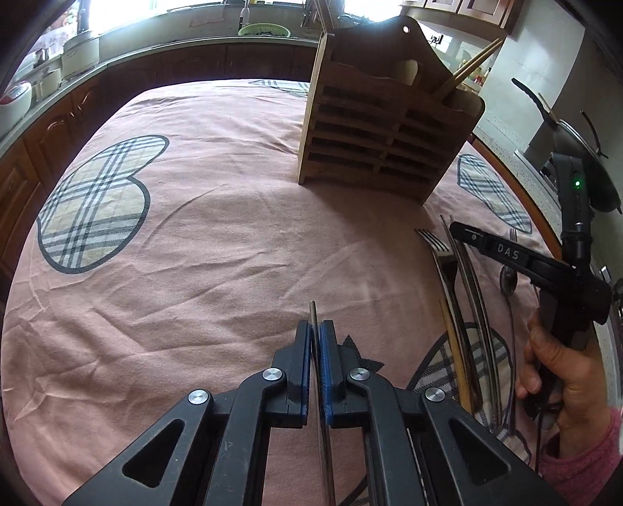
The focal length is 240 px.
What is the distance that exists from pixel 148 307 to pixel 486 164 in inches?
22.61

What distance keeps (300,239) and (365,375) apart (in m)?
0.115

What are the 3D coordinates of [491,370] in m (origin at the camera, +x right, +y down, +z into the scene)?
(0.141, 0.090, 0.136)

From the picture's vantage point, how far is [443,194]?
10.19 inches

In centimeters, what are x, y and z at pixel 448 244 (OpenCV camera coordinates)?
(13.1, -0.9, 20.8)

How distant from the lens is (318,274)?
0.526 ft

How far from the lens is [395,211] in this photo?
214 millimetres

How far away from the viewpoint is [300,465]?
0.092 metres

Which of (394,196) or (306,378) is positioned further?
(394,196)

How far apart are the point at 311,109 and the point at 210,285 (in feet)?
0.472

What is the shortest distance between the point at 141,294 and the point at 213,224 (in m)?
0.071

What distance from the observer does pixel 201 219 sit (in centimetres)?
16.7

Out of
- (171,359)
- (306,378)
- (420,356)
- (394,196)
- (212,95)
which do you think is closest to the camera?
(306,378)

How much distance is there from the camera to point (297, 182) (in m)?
0.212

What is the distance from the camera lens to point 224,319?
130 millimetres

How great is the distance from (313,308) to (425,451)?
10.5 centimetres

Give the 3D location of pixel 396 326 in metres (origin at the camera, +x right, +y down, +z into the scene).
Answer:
(0.056, 0.047, 0.149)

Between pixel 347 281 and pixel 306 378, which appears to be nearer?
pixel 306 378

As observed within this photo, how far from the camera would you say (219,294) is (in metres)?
0.138

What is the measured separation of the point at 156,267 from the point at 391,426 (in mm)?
156

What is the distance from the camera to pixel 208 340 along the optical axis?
12.1 centimetres

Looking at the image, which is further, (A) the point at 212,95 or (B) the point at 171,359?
(A) the point at 212,95

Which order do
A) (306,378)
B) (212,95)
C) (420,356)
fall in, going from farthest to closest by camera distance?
(212,95) → (420,356) → (306,378)
